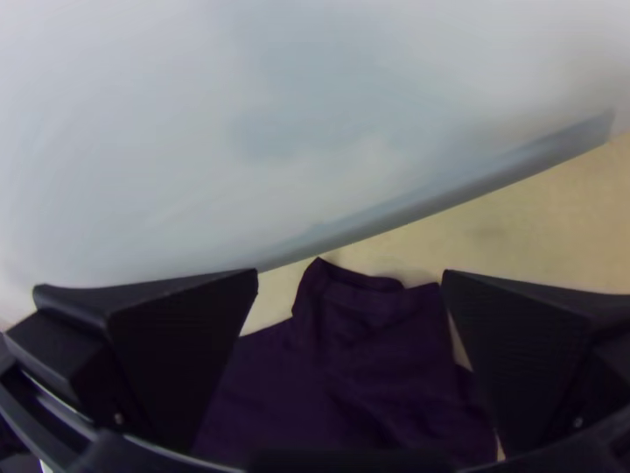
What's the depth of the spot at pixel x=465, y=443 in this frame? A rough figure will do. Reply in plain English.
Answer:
Around 17 cm.
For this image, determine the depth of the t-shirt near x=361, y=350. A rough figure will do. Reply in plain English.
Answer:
23 cm from the camera.
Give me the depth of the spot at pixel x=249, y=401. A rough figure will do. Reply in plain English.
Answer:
It's about 27 cm away.
